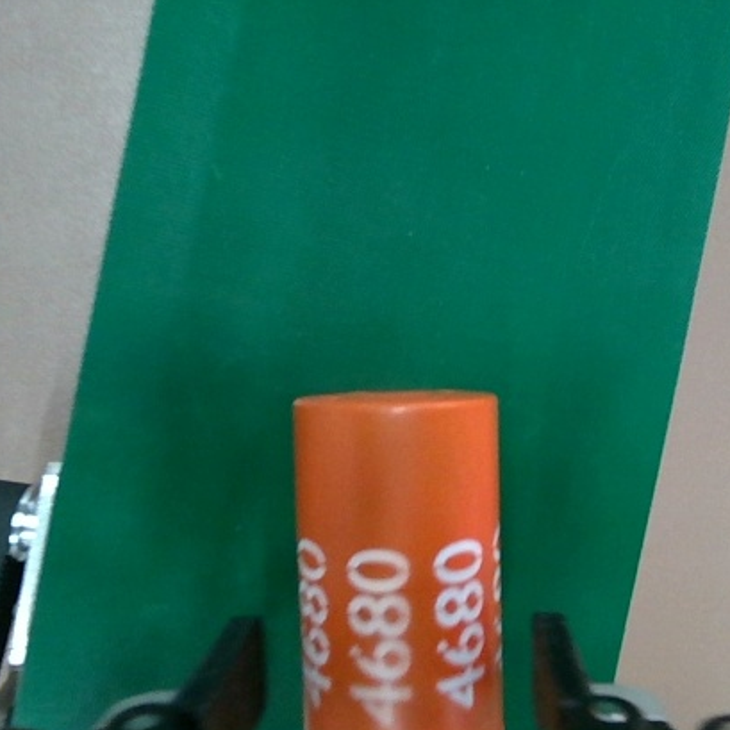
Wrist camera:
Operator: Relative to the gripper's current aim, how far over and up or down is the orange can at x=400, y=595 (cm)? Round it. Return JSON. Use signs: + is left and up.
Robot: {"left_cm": 0, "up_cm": 3}
